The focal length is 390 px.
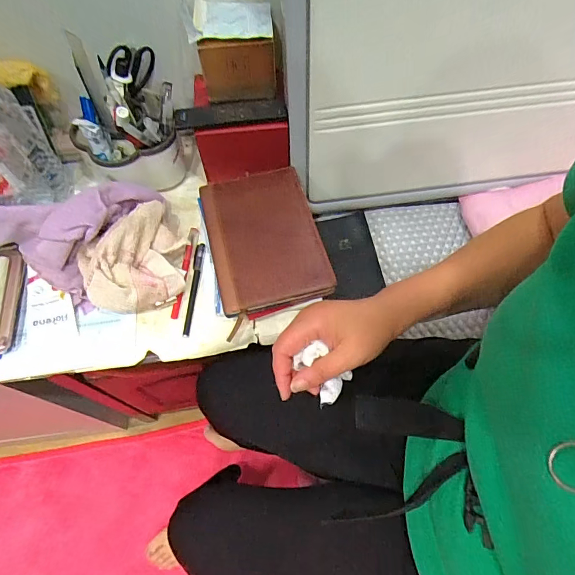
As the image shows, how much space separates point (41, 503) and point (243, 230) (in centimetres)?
90.5

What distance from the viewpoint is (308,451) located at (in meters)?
0.485

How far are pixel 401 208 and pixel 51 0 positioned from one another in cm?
59.9

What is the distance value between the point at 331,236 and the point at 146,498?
2.575 feet

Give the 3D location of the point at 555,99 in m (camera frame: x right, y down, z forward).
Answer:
(0.397, -0.278, 0.570)

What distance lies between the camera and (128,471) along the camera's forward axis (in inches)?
37.12

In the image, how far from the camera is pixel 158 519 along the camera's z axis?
36.57 inches

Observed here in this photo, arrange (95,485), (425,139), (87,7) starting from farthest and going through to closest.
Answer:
(95,485), (425,139), (87,7)

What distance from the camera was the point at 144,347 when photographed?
49.9 centimetres

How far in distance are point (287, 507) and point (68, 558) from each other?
2.393 feet

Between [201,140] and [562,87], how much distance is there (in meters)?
0.526

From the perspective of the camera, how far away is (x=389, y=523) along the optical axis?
43.6 cm

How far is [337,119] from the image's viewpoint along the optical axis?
1.775 ft

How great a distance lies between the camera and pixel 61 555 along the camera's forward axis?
0.888 metres

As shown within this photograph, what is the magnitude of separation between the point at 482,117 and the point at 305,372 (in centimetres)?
48.3

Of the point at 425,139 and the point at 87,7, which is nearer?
the point at 87,7

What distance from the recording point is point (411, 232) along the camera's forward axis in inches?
27.06

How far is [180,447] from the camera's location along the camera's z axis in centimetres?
98.4

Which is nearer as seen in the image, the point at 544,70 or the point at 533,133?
the point at 544,70

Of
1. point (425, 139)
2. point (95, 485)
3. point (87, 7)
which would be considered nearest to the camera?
point (87, 7)

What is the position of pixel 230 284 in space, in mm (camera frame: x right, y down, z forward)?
(-73, -3, 497)

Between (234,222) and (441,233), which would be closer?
(234,222)

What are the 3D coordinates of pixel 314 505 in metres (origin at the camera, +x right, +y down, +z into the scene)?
(0.033, 0.268, 0.474)
